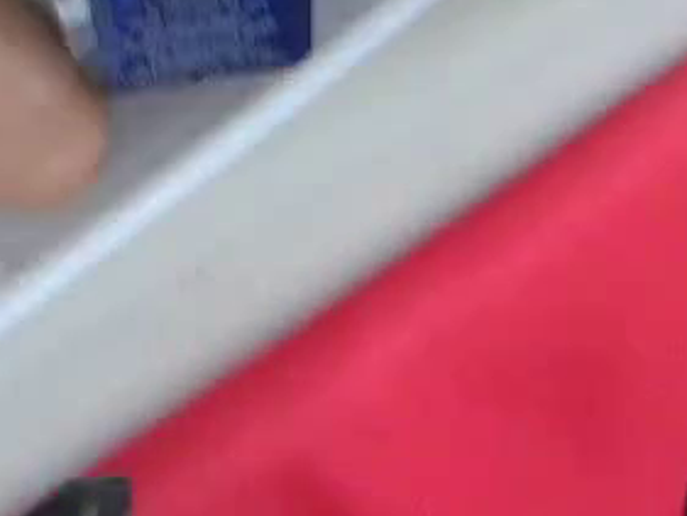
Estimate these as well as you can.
### Which object, pixel [314, 84] or pixel [517, 316], has more distance to the camera?
pixel [517, 316]

### How far into the scene is pixel [233, 441], counting from the camera?
255 millimetres

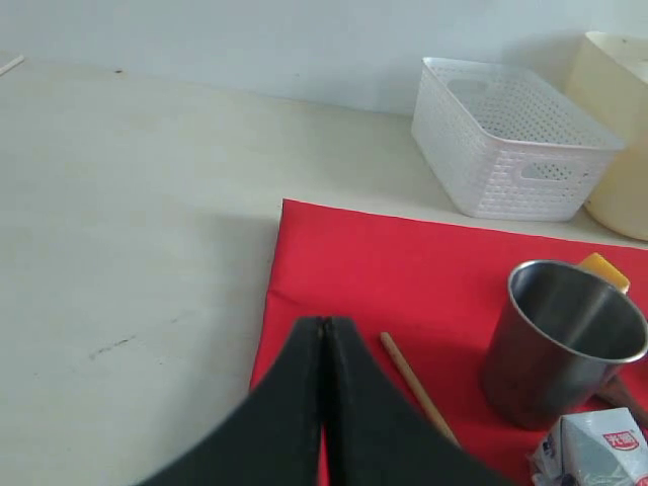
### Which object, pixel [147, 58] or pixel [313, 453], has more distance to the camera?
pixel [147, 58]

### How far into the scene is pixel [449, 424], counting from the camera?
299 millimetres

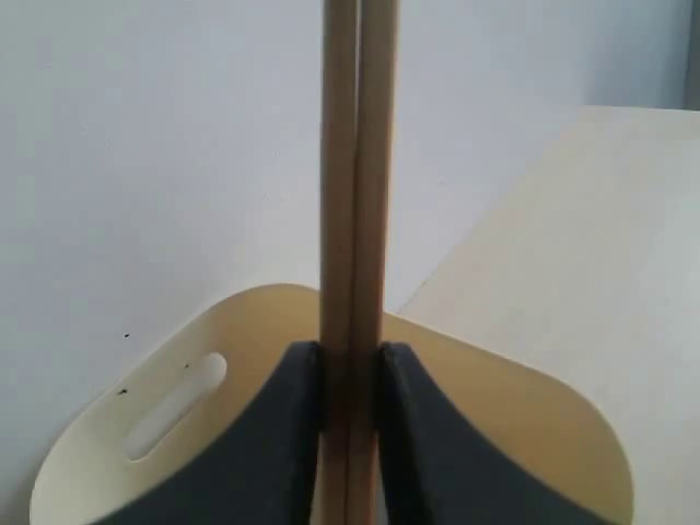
### Which object, pixel [539, 439] or pixel [269, 286], has more distance to the camera?
pixel [269, 286]

### How far into the scene is pixel [236, 311], counting from the camera?
343 millimetres

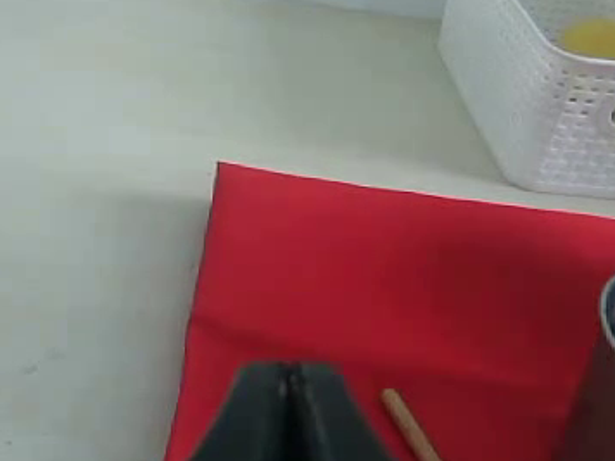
### Which object, pixel [265, 126] or pixel [455, 308], has more distance to the camera?
pixel [265, 126]

### How far into the scene is pixel [228, 50], counting from the camera?
577 millimetres

